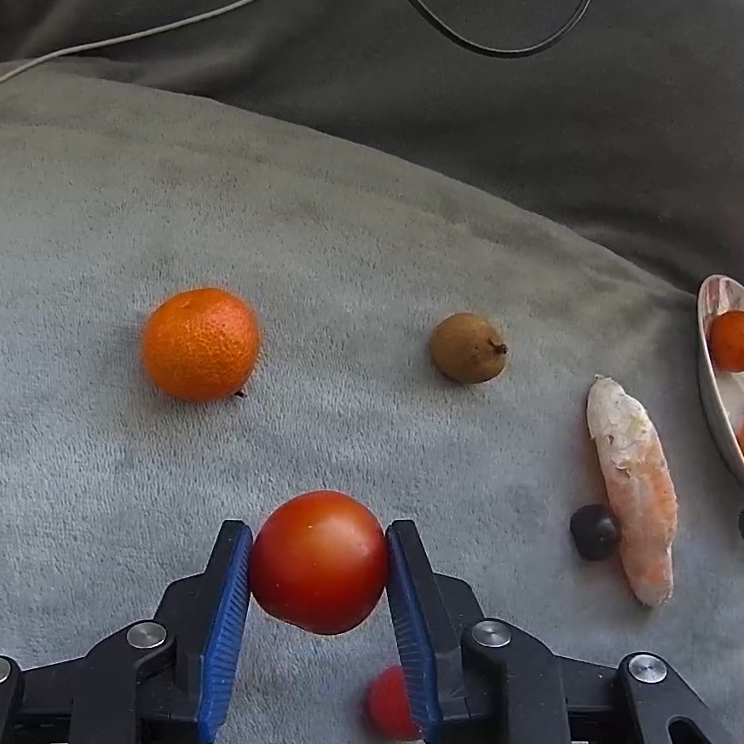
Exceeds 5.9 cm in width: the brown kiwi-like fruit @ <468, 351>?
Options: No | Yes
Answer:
No
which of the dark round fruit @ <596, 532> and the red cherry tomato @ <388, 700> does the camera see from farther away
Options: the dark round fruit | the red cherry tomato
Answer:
the dark round fruit
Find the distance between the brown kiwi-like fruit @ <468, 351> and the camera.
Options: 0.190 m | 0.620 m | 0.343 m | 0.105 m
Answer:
0.190 m
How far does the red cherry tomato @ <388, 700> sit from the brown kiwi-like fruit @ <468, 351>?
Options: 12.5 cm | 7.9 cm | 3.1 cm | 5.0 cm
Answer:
12.5 cm
